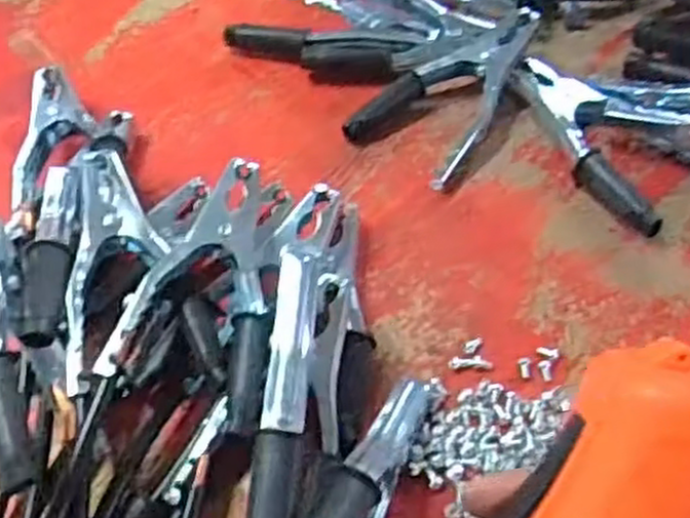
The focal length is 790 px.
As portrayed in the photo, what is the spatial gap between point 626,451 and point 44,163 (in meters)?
0.414

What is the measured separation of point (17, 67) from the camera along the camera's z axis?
1.862ft

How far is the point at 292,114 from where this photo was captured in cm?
54.3

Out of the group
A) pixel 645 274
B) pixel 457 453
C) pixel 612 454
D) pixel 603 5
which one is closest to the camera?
pixel 612 454

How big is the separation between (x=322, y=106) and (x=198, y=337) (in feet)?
0.714

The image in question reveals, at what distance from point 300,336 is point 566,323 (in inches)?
6.82

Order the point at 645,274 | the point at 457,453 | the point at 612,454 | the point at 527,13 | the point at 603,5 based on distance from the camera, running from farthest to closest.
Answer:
the point at 603,5, the point at 527,13, the point at 645,274, the point at 457,453, the point at 612,454

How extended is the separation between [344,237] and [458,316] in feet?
0.263

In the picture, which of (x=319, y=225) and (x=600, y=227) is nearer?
(x=319, y=225)

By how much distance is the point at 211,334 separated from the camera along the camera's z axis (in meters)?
0.411

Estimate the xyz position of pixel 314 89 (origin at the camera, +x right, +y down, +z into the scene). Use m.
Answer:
(-0.022, -0.120, 0.559)

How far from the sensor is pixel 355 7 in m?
0.576

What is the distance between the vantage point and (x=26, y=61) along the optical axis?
57.1cm

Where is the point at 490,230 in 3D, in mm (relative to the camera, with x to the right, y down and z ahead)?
(90, -18, 495)

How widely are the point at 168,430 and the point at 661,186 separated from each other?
343 mm

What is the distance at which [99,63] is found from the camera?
22.44 inches

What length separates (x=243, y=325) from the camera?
0.394 metres

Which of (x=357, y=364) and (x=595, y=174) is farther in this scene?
(x=595, y=174)

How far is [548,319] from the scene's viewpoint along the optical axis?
462mm

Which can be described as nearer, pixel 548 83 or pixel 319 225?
pixel 319 225

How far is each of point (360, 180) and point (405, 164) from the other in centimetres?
3.2

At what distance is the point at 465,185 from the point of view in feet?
1.678

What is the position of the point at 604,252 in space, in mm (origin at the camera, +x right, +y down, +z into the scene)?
(155, -4, 483)
